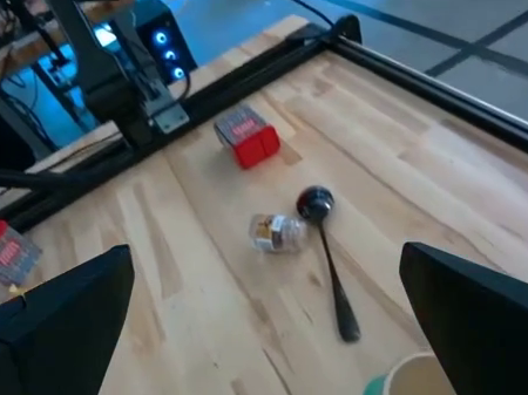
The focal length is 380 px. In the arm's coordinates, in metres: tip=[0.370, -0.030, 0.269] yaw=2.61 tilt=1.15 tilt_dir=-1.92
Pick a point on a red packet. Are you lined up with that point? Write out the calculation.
Red packet: at (248, 140)
Going straight down, the gripper lands: below the picture
Gap right in the picture ≈ -0.089 m
Gap up in the picture ≈ 0.359 m
Picture right, in the arm's axes = (cos(yaw), sin(yaw)) = (cos(2.61), sin(2.61)) = (-0.862, 0.507)
Picture up, in the arm's axes = (-sin(yaw), cos(yaw)) = (-0.507, -0.862)
Move = gap right × picture right + gap up × picture up = -0.089 × (-0.862, 0.507) + 0.359 × (-0.507, -0.862) = (-0.105, -0.355) m
Target = tip + move = (0.370, -0.030) + (-0.105, -0.355) = (0.265, -0.385) m
Distance to move = √((-0.105)² + (-0.355)²) = 0.370 m
Lined up (within 0.02 m)? 0.370 ≥ 0.02, so no
